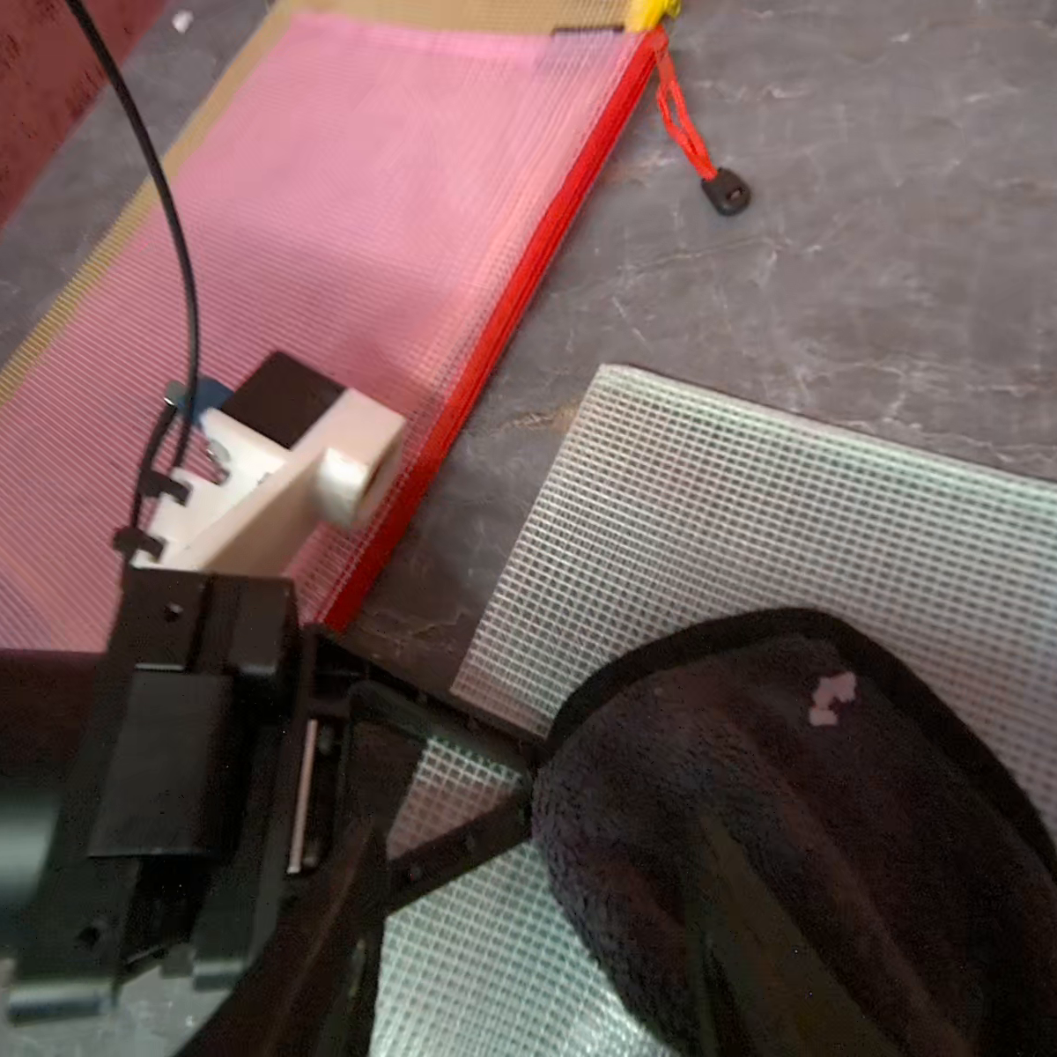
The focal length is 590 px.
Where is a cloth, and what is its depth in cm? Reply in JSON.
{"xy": [795, 824], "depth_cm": 13.9}
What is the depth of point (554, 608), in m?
0.185
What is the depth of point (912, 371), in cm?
17.7
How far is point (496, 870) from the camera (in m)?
0.165
